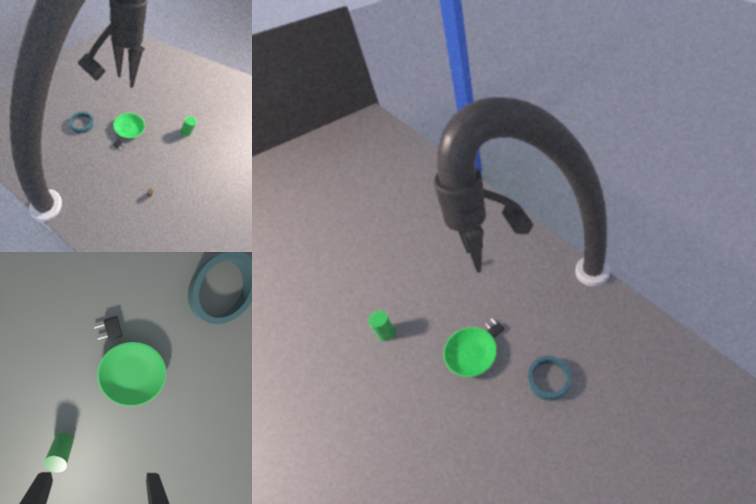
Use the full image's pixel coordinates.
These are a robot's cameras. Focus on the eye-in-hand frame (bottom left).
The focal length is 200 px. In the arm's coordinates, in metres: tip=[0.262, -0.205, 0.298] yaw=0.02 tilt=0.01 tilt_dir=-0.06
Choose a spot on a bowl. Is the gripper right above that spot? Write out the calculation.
Bowl: pixel (131, 374)
Where the gripper would land: (112, 342)
Offset right in the picture ≈ 0.036 m
Offset up in the picture ≈ -0.060 m
Picture right, in the arm's axes = (cos(yaw), sin(yaw)) = (cos(0.02), sin(0.02)) = (1.000, 0.020)
Picture up, in the arm's axes = (-sin(yaw), cos(yaw)) = (-0.020, 1.000)
Move = offset right × picture right + offset up × picture up = 0.036 × (1.000, 0.020) + (-0.060) × (-0.020, 1.000) = (0.037, -0.059) m
Target = tip + move = (0.262, -0.205) + (0.037, -0.059) = (0.299, -0.264) m
Distance to move = √(0.037² + (-0.059)²) = 0.070 m
Lined up (within 0.02 m)? 0.070 ≥ 0.02, so no
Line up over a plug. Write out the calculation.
Plug: pixel (111, 328)
Where the gripper would land: (112, 342)
Offset right in the picture ≈ -0.001 m
Offset up in the picture ≈ 0.026 m
Picture right, in the arm's axes = (cos(yaw), sin(yaw)) = (cos(0.02), sin(0.02)) = (1.000, 0.020)
Picture up, in the arm's axes = (-sin(yaw), cos(yaw)) = (-0.020, 1.000)
Move = offset right × picture right + offset up × picture up = -0.001 × (1.000, 0.020) + 0.026 × (-0.020, 1.000) = (-0.002, 0.026) m
Target = tip + move = (0.262, -0.205) + (-0.002, 0.026) = (0.260, -0.179) m
Distance to move = √((-0.002)² + 0.026²) = 0.026 m
Lined up already (within 0.02 m)? 0.026 ≥ 0.02, so no
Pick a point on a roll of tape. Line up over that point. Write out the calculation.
Roll of tape: pixel (246, 292)
Where the gripper would land: (112, 342)
Offset right in the picture ≈ 0.206 m
Offset up in the picture ≈ 0.078 m
Picture right, in the arm's axes = (cos(yaw), sin(yaw)) = (cos(0.02), sin(0.02)) = (1.000, 0.020)
Picture up, in the arm's axes = (-sin(yaw), cos(yaw)) = (-0.020, 1.000)
Move = offset right × picture right + offset up × picture up = 0.206 × (1.000, 0.020) + 0.078 × (-0.020, 1.000) = (0.204, 0.082) m
Target = tip + move = (0.262, -0.205) + (0.204, 0.082) = (0.466, -0.123) m
Distance to move = √(0.204² + 0.082²) = 0.220 m
Lined up already (within 0.02 m)? 0.220 ≥ 0.02, so no
